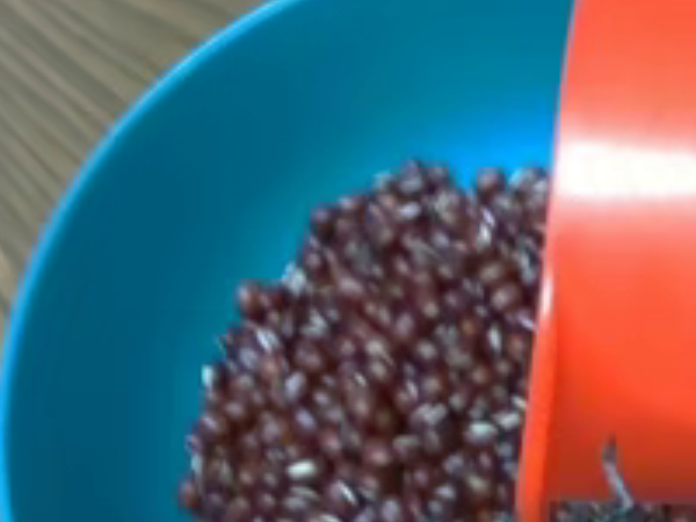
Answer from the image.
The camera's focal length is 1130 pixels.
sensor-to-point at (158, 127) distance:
0.237 meters
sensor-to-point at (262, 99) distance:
0.249 meters
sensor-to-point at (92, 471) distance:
0.224 meters
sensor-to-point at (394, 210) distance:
0.266 meters
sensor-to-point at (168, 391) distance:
0.249 meters
